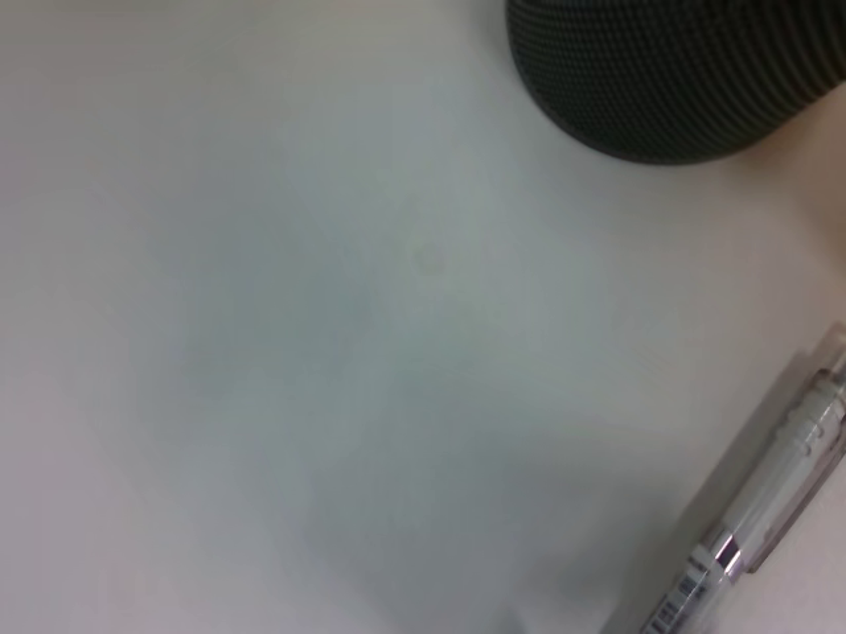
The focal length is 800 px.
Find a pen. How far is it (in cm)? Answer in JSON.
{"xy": [773, 507], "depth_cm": 19.0}
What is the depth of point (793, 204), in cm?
19.2
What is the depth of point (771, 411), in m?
0.191
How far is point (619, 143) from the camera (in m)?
0.185
